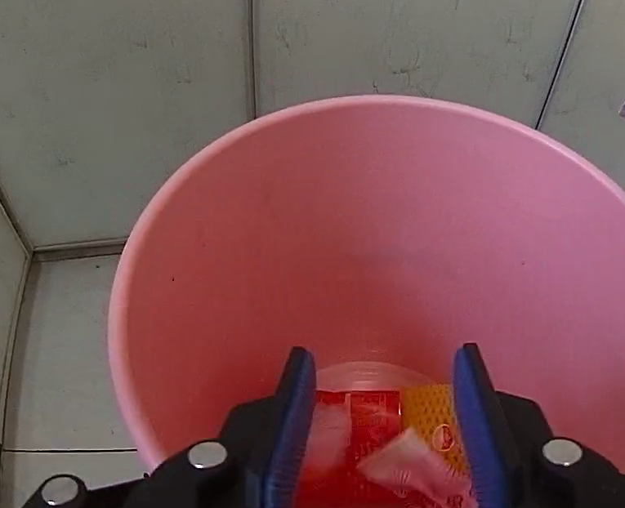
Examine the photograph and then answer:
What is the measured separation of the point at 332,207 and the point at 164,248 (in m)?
0.11

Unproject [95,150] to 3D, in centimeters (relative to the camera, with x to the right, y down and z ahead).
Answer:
(-28.2, -12.8, 59.7)

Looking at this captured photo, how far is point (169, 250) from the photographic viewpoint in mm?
196

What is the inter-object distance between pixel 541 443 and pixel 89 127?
2.010ft

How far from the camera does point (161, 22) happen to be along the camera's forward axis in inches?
18.90

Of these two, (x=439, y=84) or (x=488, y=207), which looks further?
(x=439, y=84)

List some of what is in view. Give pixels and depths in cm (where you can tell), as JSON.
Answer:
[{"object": "yellow foam net", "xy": [432, 414]}, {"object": "pink bucket", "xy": [392, 202], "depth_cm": 27.4}]

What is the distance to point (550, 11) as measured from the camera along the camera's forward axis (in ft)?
1.68

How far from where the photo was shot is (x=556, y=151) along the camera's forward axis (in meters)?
0.22

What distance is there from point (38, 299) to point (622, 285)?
0.76 metres

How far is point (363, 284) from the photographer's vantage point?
32.0 cm

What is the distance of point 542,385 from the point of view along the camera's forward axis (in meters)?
0.27

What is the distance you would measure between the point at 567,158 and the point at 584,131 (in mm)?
564

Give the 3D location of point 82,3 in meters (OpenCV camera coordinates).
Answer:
(-0.251, -0.255, 0.444)

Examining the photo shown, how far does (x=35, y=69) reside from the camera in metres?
0.49

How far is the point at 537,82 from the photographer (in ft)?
1.96

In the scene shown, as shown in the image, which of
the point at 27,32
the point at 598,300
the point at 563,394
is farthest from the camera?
the point at 27,32

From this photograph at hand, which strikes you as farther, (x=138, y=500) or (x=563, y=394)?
(x=563, y=394)
